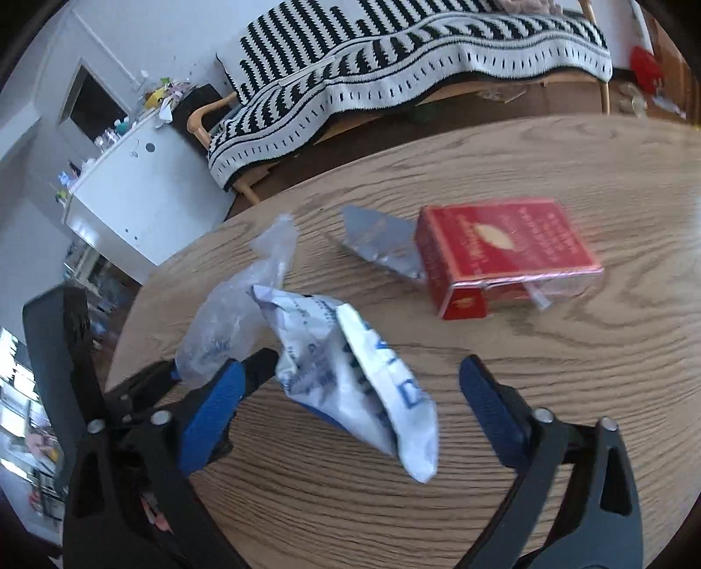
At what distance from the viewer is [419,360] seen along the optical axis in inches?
5.42

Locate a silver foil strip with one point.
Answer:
(381, 241)

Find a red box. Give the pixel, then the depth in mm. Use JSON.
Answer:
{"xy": [504, 250], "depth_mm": 103}

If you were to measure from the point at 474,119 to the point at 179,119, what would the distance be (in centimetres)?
157.2

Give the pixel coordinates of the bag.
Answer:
(237, 315)

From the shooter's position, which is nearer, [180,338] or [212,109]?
[180,338]

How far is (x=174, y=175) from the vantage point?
116.7 cm

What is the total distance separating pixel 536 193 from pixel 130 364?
573 mm

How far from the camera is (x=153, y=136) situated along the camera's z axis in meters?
1.015

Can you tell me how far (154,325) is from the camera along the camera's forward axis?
0.332 m

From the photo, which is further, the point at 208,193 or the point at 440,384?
the point at 208,193

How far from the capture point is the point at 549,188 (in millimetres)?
148

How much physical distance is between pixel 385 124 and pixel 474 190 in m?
1.306

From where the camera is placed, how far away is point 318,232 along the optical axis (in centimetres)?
23.4

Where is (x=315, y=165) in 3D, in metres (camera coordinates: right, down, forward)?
(-0.204, -0.642, 1.322)

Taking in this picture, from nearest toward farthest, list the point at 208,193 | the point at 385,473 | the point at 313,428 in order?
1. the point at 385,473
2. the point at 313,428
3. the point at 208,193

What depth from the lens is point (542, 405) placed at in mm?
94

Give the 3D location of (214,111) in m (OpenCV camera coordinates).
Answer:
(-0.694, -0.874, 1.004)

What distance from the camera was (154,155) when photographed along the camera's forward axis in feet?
3.398

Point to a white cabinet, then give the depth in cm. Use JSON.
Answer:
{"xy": [132, 188], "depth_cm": 91.7}

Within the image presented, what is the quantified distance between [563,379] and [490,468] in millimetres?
55
